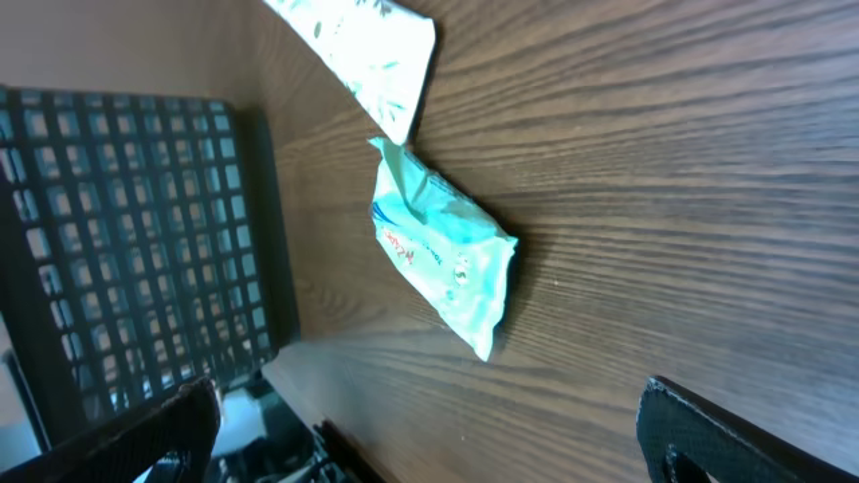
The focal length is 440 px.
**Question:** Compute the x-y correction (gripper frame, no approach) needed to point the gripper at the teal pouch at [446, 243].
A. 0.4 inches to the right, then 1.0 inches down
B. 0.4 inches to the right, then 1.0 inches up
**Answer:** A. 0.4 inches to the right, then 1.0 inches down

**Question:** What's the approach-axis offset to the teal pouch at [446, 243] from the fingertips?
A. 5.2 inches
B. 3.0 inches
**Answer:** A. 5.2 inches

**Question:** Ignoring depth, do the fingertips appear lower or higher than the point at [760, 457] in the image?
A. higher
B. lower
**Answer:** A. higher

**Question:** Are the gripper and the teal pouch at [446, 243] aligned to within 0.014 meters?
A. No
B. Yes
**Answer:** A. No

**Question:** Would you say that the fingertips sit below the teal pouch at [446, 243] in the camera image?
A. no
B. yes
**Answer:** B. yes

